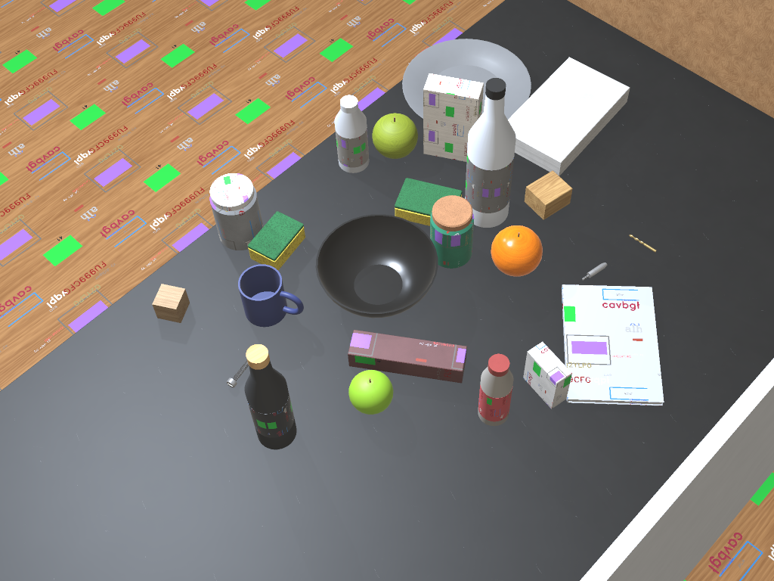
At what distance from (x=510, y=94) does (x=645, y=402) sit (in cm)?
66.8

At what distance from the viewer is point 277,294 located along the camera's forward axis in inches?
65.62

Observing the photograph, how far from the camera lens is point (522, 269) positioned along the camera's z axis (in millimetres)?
1715

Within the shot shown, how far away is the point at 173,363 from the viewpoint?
1.69m

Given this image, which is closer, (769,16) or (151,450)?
(151,450)

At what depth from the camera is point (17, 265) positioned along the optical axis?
106.61 inches

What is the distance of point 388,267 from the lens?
1774 mm

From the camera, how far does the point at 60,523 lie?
5.056ft

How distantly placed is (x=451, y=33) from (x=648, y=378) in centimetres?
176.0

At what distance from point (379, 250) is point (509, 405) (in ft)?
1.21

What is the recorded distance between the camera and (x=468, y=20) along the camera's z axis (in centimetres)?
316.7

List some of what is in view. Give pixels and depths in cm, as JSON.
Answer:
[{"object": "bolt", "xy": [236, 376], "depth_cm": 165.8}, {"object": "box", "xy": [407, 356], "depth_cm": 163.7}]

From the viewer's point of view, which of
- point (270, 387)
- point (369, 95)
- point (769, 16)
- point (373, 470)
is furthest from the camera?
point (369, 95)

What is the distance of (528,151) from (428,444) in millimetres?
588

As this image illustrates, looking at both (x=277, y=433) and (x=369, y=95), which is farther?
(x=369, y=95)

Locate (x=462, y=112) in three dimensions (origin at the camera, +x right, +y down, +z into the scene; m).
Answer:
(0.127, -0.302, 1.802)

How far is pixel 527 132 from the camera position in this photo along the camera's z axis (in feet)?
6.19

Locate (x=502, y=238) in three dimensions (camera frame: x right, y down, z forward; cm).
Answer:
(18.6, -8.4, 171.7)
